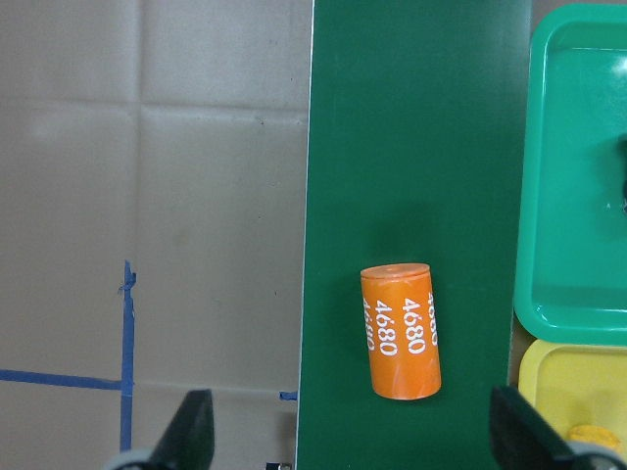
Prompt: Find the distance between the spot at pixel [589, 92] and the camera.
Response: About 37.0 cm.

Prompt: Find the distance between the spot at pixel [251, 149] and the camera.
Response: About 38.8 cm.

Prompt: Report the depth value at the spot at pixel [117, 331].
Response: About 40.3 cm.

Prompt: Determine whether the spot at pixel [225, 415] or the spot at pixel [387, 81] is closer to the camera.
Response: The spot at pixel [387, 81].

